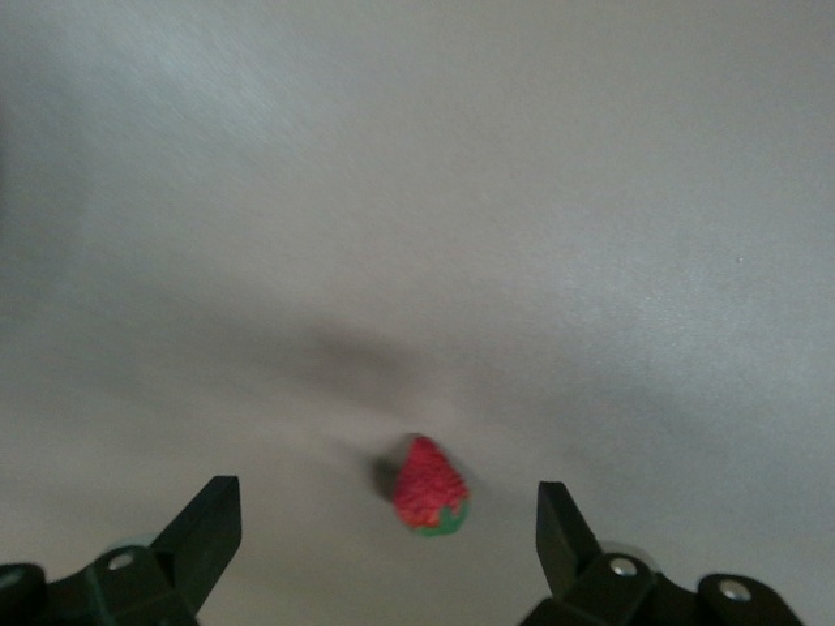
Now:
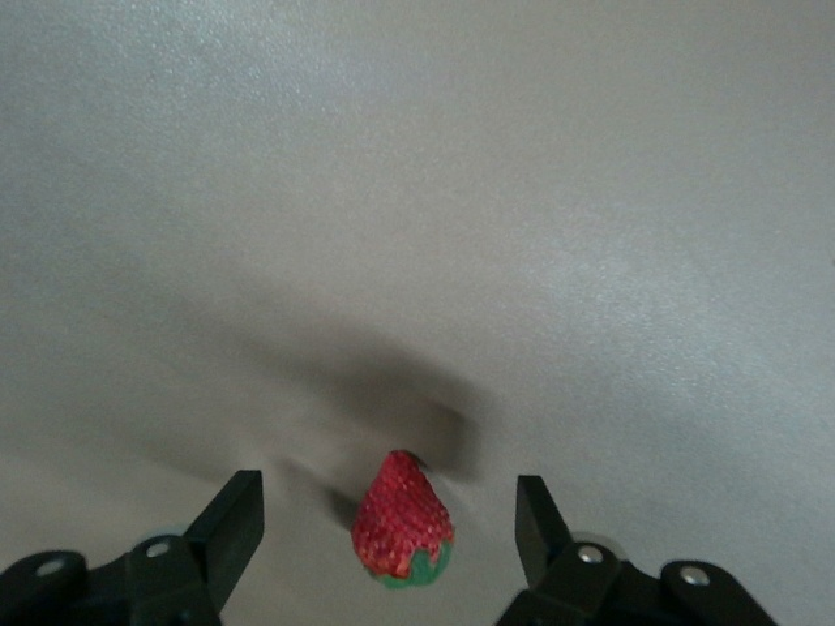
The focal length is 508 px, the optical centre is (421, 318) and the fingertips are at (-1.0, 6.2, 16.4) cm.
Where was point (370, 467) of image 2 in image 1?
[390, 443]
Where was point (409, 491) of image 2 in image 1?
[432, 465]
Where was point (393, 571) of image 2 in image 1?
[425, 523]
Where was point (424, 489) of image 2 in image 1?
[443, 462]
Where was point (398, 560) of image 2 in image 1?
[428, 514]
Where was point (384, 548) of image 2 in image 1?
[416, 507]
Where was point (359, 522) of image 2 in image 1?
[395, 490]
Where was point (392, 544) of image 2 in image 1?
[422, 504]
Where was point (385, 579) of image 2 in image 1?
[420, 530]
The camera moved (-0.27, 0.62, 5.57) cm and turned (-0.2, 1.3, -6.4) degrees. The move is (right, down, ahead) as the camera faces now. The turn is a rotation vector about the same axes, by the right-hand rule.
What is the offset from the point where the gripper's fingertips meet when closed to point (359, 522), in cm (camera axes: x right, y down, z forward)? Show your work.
Same point in image 1: (395, 490)
Lens distortion: small
With the camera's turn undone = (395, 490) rotated by (0.2, -1.3, 6.4) degrees = (365, 484)
Parallax in y = 484 - 522 = -38 px
Pixels from centre = 484 - 318 = 166 px
Depth = (focal length × move down - pixels from centre × move ahead) / parallax = (508 × 0.62 - 166 × 5.57) / (-38) = (314.96 - 924.62) / (-38) = -609.66 / (-38) = 16.0 cm
Right of the camera = (x - centre x) × depth / focal length = (359 - 421) × 16.0 / 508 = -2.0 cm
Down from the camera = (y - centre y) × depth / focal length = (522 - 318) × 16.0 / 508 = 6.4 cm
From the fingertips = (right, down, depth) - fingertips = (-2.0, 6.4, 16.0) - (-1.0, 6.2, 16.4) = (-1.0, 0.2, -0.4) cm
Would closing now pinch that exact spot? yes
